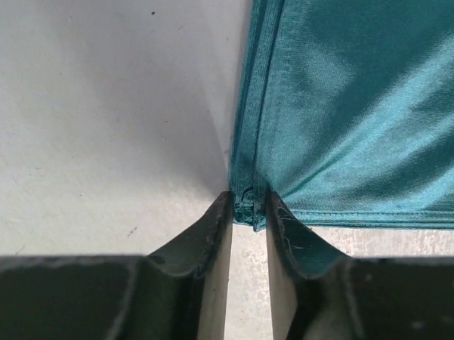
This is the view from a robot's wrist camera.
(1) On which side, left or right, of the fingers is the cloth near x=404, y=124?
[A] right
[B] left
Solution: A
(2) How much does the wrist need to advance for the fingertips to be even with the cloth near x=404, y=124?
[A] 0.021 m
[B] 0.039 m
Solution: A
